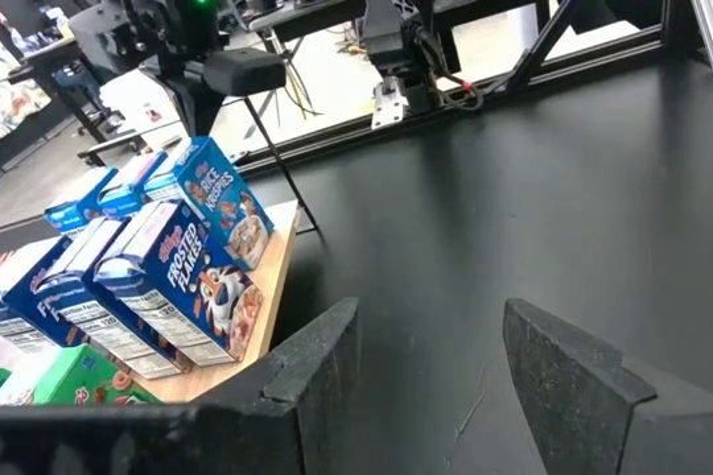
the blue cereal carton @ x=196, y=177 is the destination; in depth from the camera, the green cereal carton @ x=69, y=375 goes farther
The vertical direction in the picture that takes the blue cereal carton @ x=196, y=177 to the blue cereal box @ x=169, y=272 is down.
The way the blue cereal box @ x=169, y=272 must go, vertically in the frame, to land at the green cereal carton @ x=69, y=375 is down.
With the camera unmoved, the horizontal direction the blue cereal box @ x=169, y=272 must move in to be centred is right.
The correct sideways move for the gripper to avoid the green cereal carton @ x=69, y=375 is to the right.
Looking at the blue cereal carton @ x=196, y=177, you'd find the gripper off to the right in this shot.
